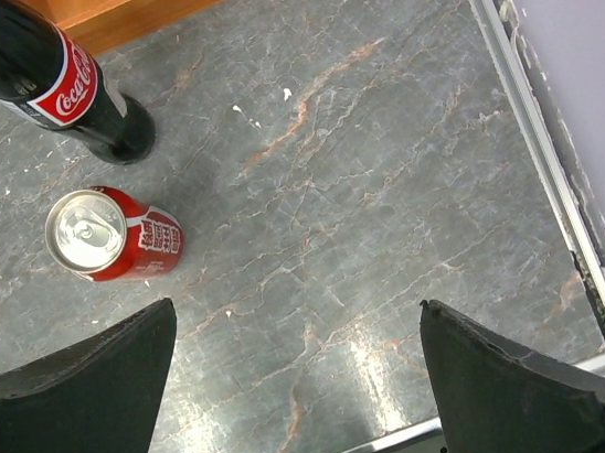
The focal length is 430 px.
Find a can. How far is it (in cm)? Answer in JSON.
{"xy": [106, 236], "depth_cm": 27.4}
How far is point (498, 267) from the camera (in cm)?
38.2
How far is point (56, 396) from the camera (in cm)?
7.9
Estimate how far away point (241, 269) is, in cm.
38.8
